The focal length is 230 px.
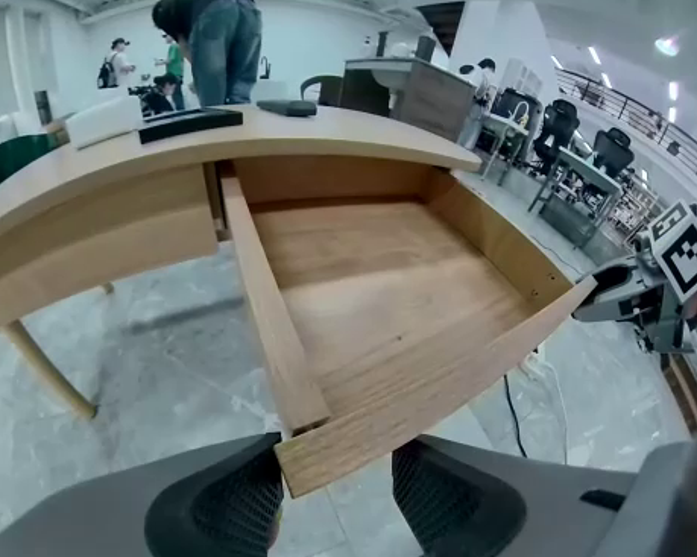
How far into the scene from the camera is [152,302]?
1.725 ft

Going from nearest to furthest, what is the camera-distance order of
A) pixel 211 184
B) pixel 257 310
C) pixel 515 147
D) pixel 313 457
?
1. pixel 313 457
2. pixel 257 310
3. pixel 211 184
4. pixel 515 147

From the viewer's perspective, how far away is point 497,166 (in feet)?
8.860

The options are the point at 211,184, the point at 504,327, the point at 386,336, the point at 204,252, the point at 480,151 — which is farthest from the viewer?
the point at 480,151

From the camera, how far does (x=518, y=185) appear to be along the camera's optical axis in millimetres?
2503

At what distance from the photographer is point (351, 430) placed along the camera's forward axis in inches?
2.59

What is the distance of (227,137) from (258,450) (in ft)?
0.758

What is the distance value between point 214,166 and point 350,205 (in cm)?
15.5

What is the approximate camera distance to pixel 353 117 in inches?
16.59

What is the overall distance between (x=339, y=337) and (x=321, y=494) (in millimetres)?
386

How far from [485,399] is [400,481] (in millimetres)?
596

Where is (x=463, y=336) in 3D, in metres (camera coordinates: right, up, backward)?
(0.087, -0.041, -0.158)

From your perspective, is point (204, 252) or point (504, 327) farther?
point (204, 252)

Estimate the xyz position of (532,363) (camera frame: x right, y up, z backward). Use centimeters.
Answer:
(58.7, -24.4, -58.4)

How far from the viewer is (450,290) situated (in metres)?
0.192

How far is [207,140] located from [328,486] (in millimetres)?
529

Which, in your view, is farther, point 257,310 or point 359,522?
point 359,522

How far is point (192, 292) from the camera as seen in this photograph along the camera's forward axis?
582mm

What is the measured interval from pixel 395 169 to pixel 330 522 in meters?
0.614

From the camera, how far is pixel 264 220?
0.688 ft

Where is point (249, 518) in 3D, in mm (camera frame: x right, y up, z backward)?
(-33, -80, -47)

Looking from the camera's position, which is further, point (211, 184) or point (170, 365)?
point (170, 365)

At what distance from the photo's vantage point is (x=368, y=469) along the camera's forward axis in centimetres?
34.7
